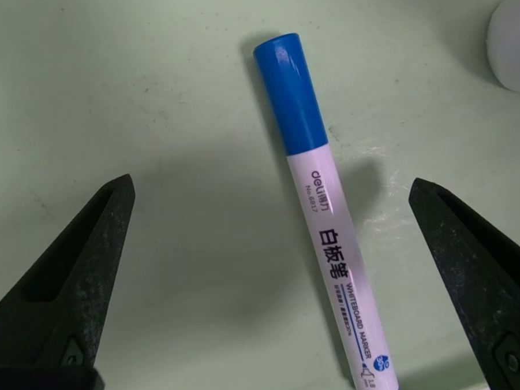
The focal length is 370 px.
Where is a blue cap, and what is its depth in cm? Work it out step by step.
Position in the image: (279, 53)
Edge pixels: (273, 38), (310, 149)
Size in the image = √((310 - 273)² + (149 - 38)²) = 117 px
Actual size ≈ 3.8 cm
Depth = focal length · actual size / size in the image = 370 · 3.8 / 117 = 12.0 cm
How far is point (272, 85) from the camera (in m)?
0.12
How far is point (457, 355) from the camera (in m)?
0.16
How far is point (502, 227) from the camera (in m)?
0.15
